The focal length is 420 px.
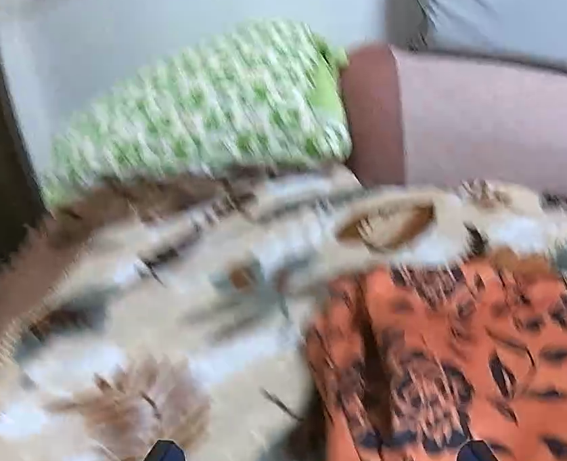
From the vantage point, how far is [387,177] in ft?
2.23

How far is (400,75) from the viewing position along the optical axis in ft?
2.22

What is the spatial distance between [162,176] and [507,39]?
66.8 centimetres

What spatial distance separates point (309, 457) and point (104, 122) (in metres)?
0.62

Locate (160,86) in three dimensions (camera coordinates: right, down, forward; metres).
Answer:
(-0.208, -0.253, 0.658)

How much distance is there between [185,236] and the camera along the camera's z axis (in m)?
0.54

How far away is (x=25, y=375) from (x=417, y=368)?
1.275 ft

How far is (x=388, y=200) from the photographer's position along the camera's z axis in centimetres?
60.6

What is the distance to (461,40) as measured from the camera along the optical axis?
684 millimetres

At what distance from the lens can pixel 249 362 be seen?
1.135 feet

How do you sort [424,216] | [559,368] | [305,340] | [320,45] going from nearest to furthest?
1. [559,368]
2. [305,340]
3. [424,216]
4. [320,45]

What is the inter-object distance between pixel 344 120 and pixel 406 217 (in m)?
0.21

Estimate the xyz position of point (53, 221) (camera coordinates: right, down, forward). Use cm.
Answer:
(-35.2, -3.3, 57.2)

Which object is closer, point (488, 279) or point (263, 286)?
point (488, 279)

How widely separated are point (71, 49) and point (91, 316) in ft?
2.84

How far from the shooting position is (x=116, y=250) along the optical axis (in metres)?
0.55

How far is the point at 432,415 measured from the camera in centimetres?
21.1

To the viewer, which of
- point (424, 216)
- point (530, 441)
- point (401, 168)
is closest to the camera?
point (530, 441)

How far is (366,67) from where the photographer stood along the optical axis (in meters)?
0.73

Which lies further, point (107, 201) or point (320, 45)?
point (320, 45)

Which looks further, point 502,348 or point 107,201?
point 107,201

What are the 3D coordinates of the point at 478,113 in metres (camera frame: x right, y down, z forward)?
(0.315, -0.213, 0.626)

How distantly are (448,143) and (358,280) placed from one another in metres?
0.42
